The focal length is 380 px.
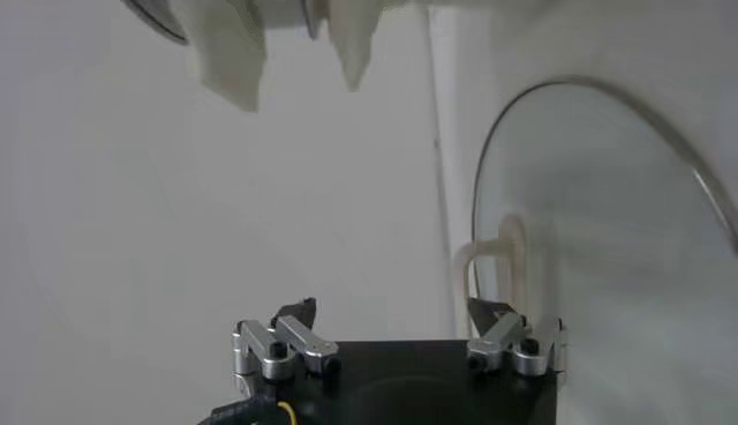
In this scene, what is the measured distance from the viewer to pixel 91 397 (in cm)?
50.9

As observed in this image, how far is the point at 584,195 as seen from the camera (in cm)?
22.1

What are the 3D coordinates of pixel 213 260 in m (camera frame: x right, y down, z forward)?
(-0.212, 0.059, 0.504)

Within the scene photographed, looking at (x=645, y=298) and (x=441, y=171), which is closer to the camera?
(x=645, y=298)

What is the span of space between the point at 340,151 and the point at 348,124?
0.124 ft

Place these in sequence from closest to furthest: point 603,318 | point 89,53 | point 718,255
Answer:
point 718,255 → point 603,318 → point 89,53

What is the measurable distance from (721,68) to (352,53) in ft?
0.46

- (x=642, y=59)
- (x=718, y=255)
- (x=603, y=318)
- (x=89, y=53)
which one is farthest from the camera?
(x=89, y=53)

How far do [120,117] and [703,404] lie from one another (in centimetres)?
59.1

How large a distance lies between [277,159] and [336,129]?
87 mm

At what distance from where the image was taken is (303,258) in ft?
1.69

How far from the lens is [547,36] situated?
240 mm

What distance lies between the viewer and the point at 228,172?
0.49m

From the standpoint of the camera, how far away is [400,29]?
49.4cm

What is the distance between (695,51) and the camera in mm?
145

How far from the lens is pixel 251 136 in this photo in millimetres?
491

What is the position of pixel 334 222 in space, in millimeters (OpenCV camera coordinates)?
(-51, 8, 515)

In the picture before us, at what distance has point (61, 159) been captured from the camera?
471 millimetres

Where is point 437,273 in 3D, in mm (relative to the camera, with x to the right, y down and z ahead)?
(92, 81, 538)

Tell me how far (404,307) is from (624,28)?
428 mm

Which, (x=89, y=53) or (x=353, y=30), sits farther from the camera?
(x=89, y=53)

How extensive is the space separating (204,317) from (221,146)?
0.756ft
